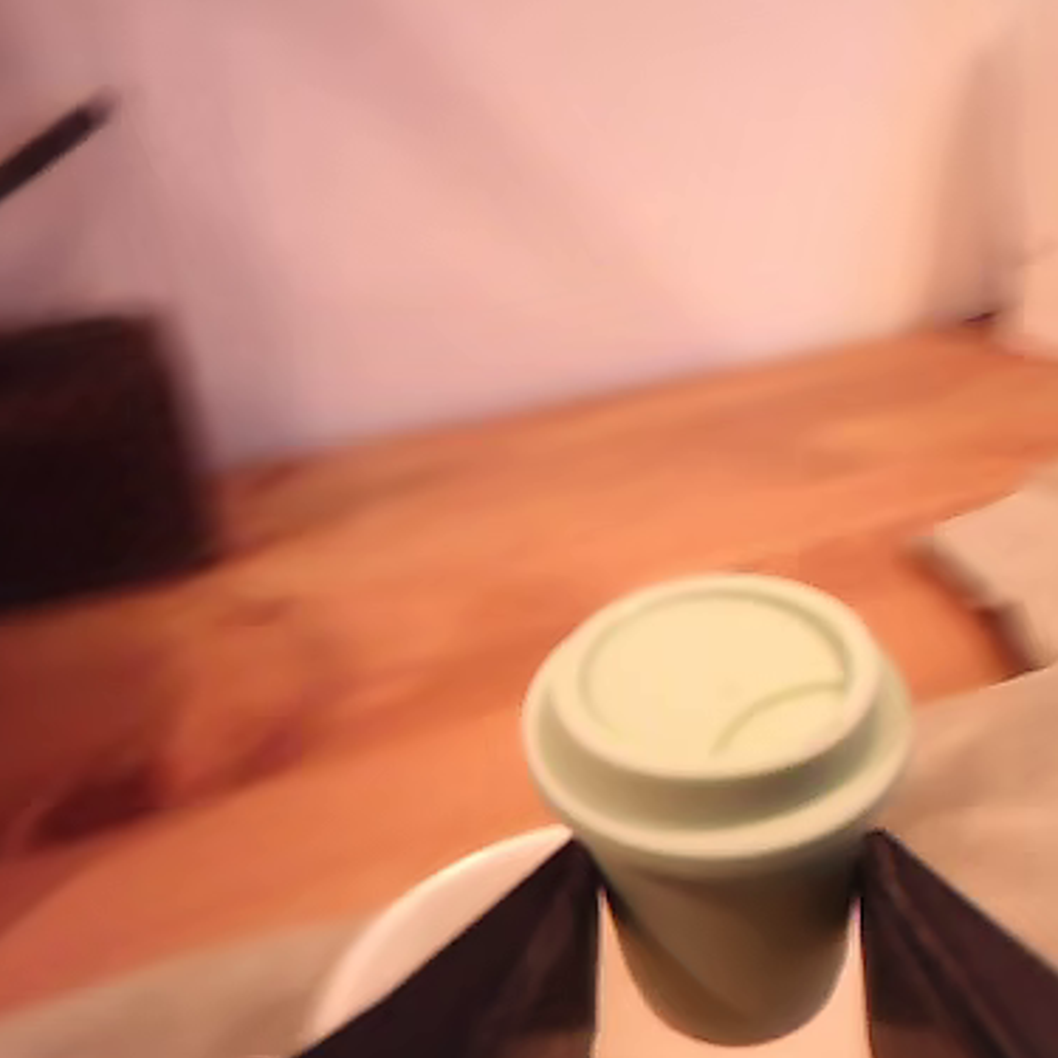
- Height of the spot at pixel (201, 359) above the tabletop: 1.8 inches
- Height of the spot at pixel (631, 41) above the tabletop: 6.0 inches
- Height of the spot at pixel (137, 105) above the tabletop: 5.7 inches
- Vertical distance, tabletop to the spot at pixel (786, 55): 5.5 inches
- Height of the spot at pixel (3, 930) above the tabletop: 0.0 inches
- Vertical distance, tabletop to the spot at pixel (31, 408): 2.7 inches
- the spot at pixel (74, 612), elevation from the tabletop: 0.0 inches
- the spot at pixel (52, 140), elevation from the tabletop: 5.5 inches
